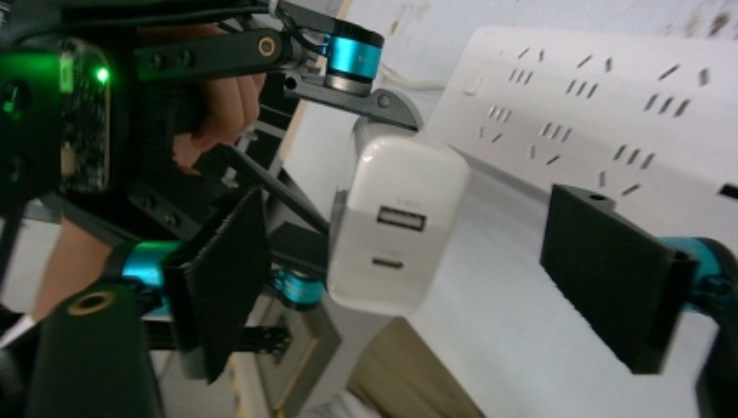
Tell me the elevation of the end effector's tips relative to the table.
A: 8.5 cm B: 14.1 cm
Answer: B: 14.1 cm
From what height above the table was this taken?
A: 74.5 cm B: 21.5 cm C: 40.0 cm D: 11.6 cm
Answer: B: 21.5 cm
